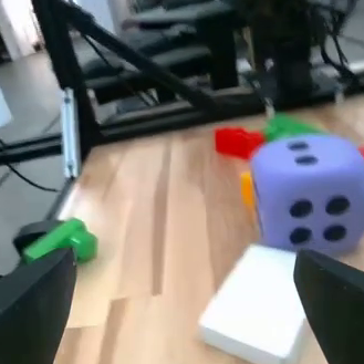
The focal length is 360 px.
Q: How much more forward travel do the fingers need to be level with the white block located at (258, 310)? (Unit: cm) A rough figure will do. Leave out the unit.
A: 10
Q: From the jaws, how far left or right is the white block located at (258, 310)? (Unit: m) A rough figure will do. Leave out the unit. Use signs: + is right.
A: 0.06
